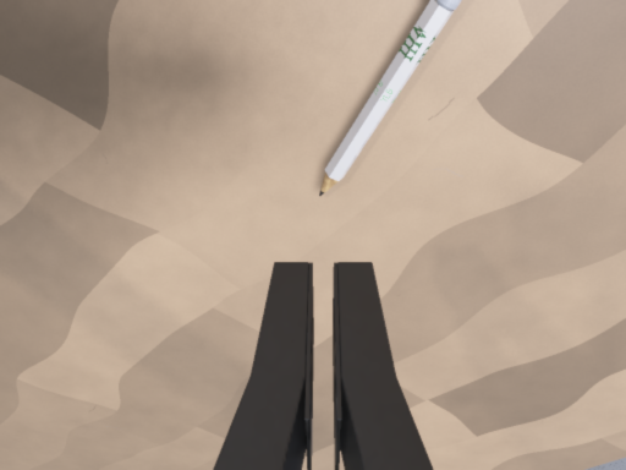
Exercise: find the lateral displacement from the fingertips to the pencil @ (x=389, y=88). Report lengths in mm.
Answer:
Should be 25 millimetres to the right.
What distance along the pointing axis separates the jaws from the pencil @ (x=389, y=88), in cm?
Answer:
The pencil @ (x=389, y=88) is 10 centimetres ahead.
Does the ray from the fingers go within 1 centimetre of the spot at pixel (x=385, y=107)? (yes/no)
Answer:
No.
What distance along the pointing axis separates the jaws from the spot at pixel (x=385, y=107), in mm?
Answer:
Roughly 104 millimetres ahead of the tips.
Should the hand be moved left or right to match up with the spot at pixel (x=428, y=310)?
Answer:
Going by the photo, right.
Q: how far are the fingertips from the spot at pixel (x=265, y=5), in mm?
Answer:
The fingertips are 118 millimetres from the spot at pixel (x=265, y=5).
